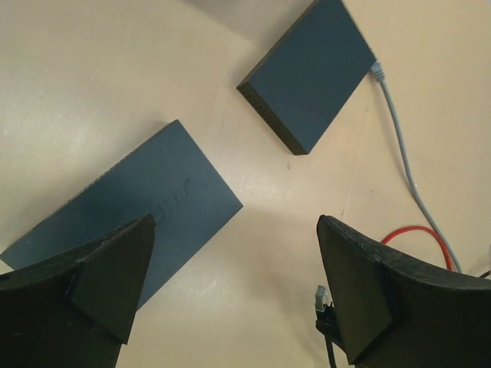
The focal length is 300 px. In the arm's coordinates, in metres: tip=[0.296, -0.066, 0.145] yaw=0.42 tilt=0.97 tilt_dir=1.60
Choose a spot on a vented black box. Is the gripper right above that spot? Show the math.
Vented black box: pixel (299, 87)
Where the gripper would land: (175, 205)
Offset right in the picture ≈ 0.128 m
Offset up in the picture ≈ 0.114 m
Picture right, in the arm's axes = (cos(yaw), sin(yaw)) = (cos(0.42), sin(0.42)) = (0.913, 0.408)
Picture up, in the arm's axes = (-sin(yaw), cos(yaw)) = (-0.408, 0.913)
Move = offset right × picture right + offset up × picture up = 0.128 × (0.913, 0.408) + 0.114 × (-0.408, 0.913) = (0.070, 0.156) m
New position = tip + move = (0.296, -0.066) + (0.070, 0.156) = (0.366, 0.090) m
Length of the move = √(0.070² + 0.156²) = 0.171 m
Lined up (within 0.02 m)? 0.171 ≥ 0.02, so no
